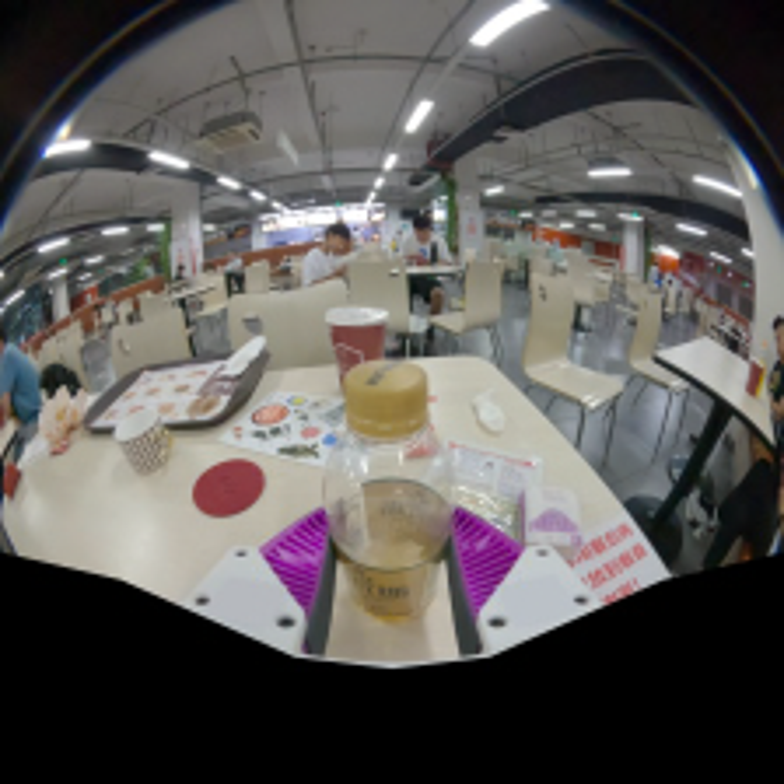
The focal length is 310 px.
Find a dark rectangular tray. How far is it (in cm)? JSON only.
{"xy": [253, 372], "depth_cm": 48.6}
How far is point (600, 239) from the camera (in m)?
5.855
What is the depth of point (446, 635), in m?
0.156
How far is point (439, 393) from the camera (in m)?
0.472
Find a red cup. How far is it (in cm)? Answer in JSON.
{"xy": [358, 337], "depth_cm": 40.1}
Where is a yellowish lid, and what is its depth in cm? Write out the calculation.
Location: (383, 397)
Edges: (348, 399), (425, 399)
Size in the image = 425 − 348 = 77 px
True size ≈ 2.3 cm
Depth = focal length × true size ÷ size in the image = 310 × 2.3 ÷ 77 = 9.3 cm
